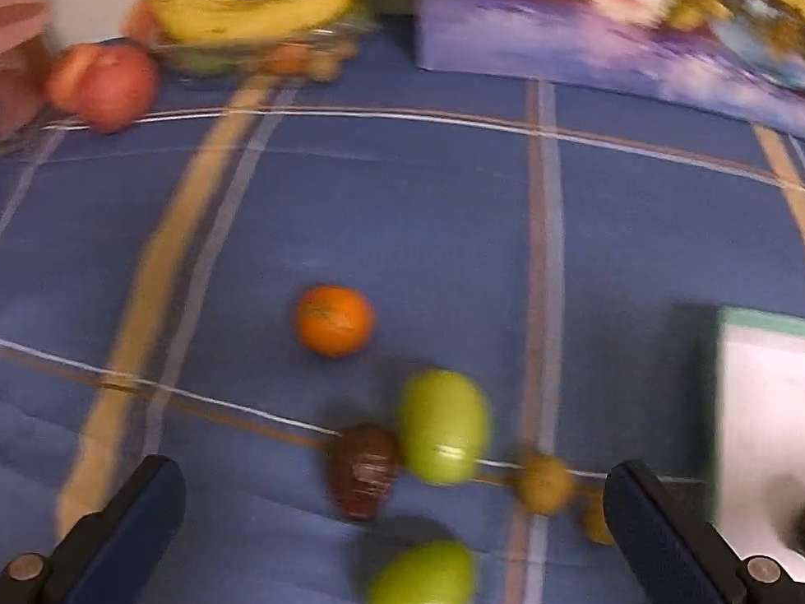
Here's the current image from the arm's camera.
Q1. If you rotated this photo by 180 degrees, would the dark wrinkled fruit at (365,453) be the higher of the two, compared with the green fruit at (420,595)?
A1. No

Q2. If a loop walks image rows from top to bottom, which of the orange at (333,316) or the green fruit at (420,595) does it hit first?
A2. The orange

